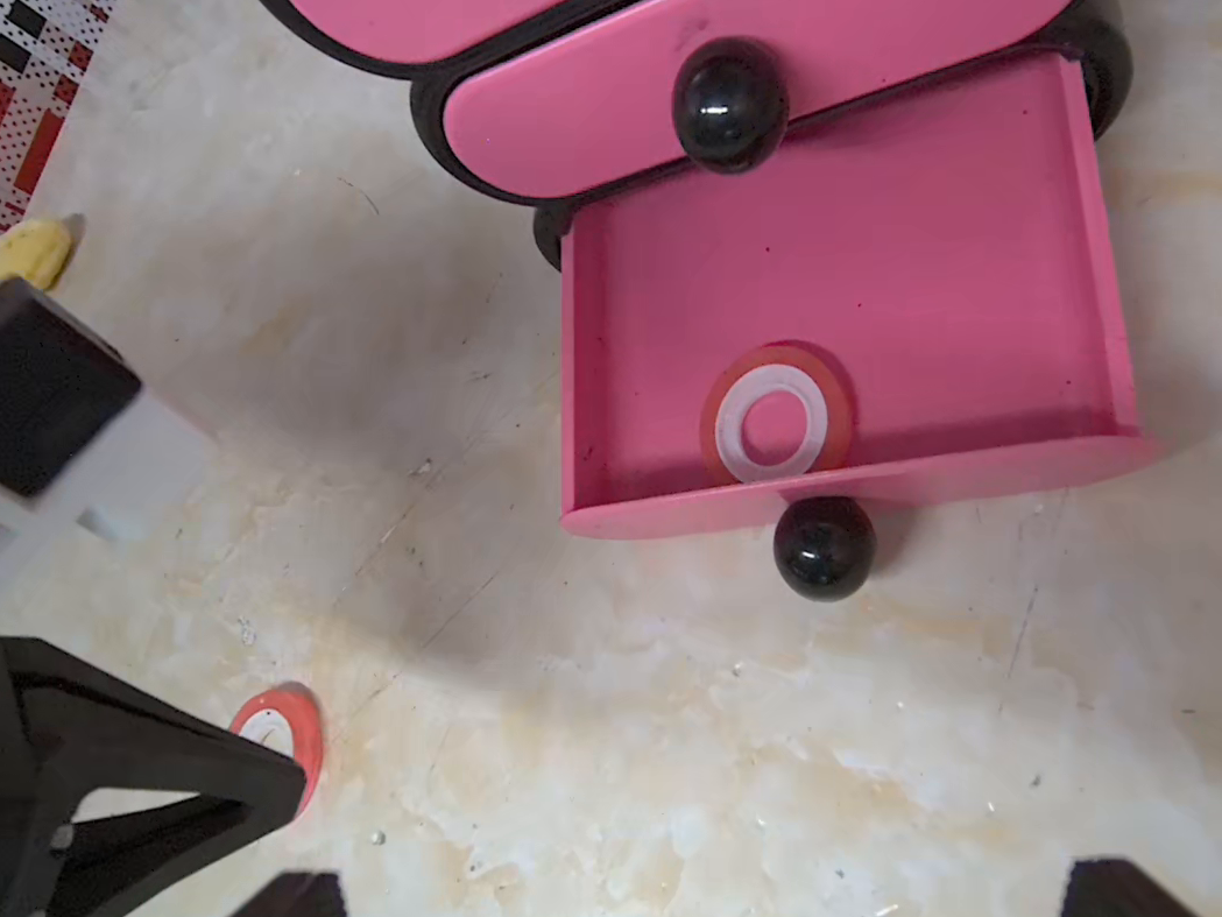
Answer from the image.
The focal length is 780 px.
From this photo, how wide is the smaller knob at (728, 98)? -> approximately 0.030 meters
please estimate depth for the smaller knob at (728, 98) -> approximately 0.198 meters
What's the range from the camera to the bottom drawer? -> approximately 0.270 meters
